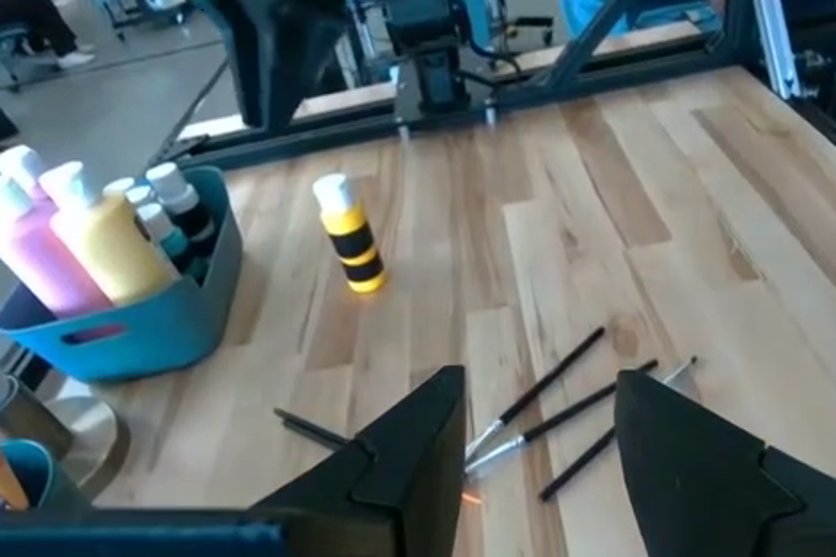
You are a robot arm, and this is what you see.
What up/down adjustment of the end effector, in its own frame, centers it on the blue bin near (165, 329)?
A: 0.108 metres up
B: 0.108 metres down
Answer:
B
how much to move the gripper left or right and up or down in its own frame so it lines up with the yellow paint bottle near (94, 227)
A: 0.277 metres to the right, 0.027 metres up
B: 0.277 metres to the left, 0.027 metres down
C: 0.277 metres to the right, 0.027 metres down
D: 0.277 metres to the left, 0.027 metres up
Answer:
B
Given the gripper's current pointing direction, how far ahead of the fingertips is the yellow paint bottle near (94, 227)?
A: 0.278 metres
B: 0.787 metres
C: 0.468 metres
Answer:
A
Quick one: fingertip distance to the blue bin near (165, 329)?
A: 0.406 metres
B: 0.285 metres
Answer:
A
